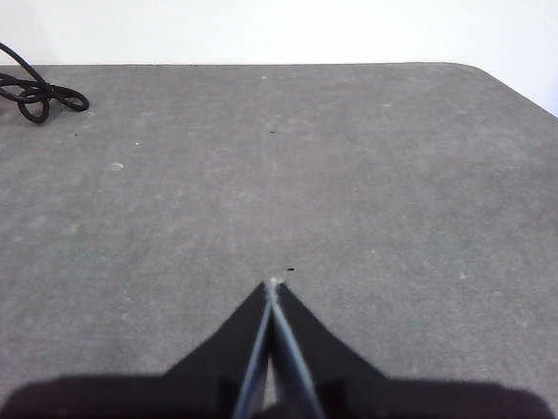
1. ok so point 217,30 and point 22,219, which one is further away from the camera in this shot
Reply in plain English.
Point 217,30 is more distant.
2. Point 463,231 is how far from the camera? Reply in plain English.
Depth: 369 mm.
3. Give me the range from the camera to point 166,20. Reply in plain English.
I'd say 720 mm.
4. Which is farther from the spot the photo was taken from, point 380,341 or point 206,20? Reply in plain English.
Point 206,20 lies farther out.
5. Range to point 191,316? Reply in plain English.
Depth: 281 mm.
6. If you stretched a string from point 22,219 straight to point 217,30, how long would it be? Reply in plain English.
About 499 mm apart.
